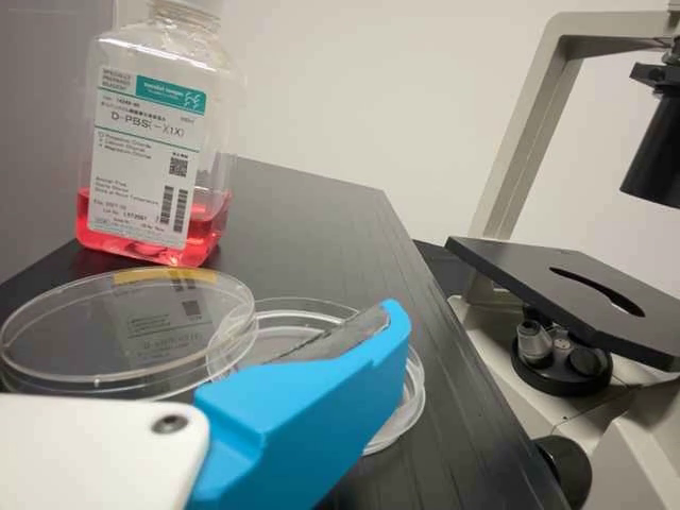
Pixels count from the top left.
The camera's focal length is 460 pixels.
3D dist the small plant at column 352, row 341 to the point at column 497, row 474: not in view
